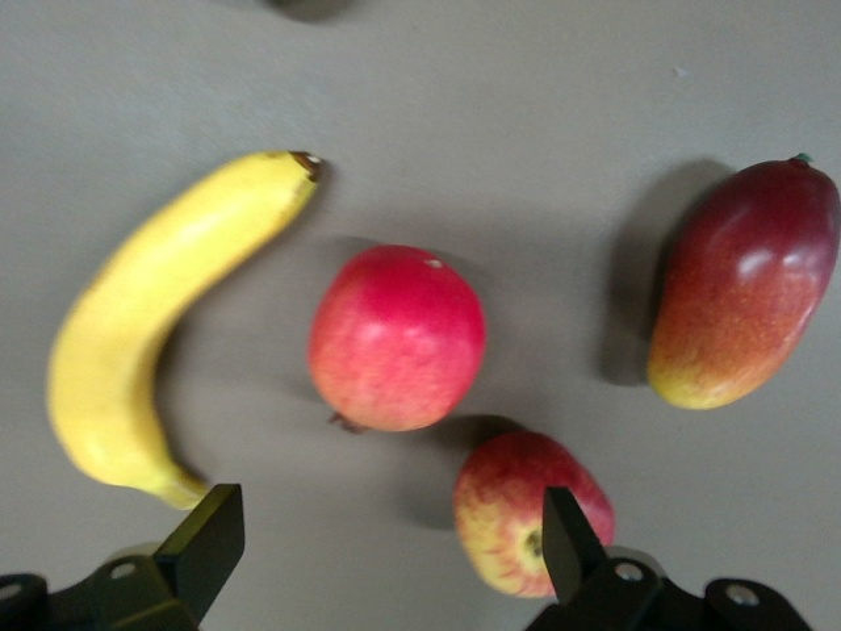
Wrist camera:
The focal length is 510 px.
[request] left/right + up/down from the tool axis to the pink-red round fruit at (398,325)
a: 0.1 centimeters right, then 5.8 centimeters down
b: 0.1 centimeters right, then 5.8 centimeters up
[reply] b: 0.1 centimeters right, then 5.8 centimeters up
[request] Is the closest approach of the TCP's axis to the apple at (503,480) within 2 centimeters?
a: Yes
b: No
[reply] b: No
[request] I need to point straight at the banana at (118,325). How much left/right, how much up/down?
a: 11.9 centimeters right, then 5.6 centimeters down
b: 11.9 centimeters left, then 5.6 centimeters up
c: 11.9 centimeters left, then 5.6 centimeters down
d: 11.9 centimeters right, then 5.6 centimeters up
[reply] b: 11.9 centimeters left, then 5.6 centimeters up
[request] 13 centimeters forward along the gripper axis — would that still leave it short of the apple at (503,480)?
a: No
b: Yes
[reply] a: No
